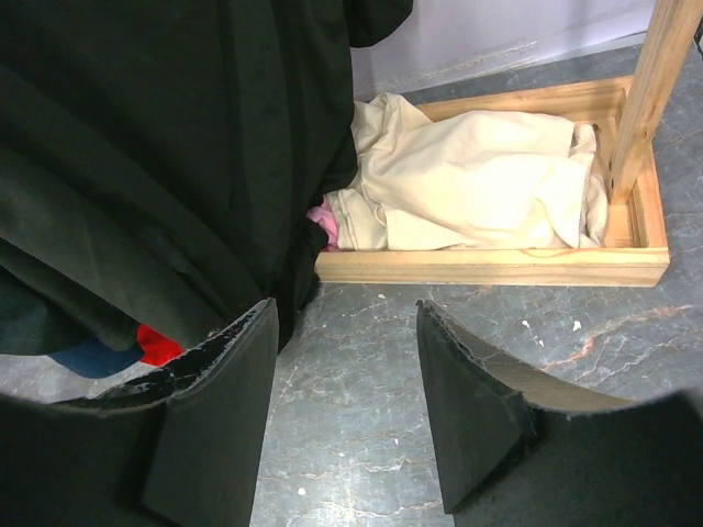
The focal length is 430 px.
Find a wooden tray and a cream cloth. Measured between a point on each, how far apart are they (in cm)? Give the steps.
Wooden tray: pixel (616, 99), depth ≈ 48.6 cm
Cream cloth: pixel (475, 178), depth ≈ 44.6 cm
Gap across the image ≈ 20.1 cm
Depth gap = 48.6 - 44.6 = 4.0 cm
Straight-line distance = √(gap across the image² + depth gap²) = √(20.1² + 4.0²) = 20.5 cm
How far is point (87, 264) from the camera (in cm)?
24.5
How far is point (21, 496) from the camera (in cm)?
3.7
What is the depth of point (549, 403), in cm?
6.4
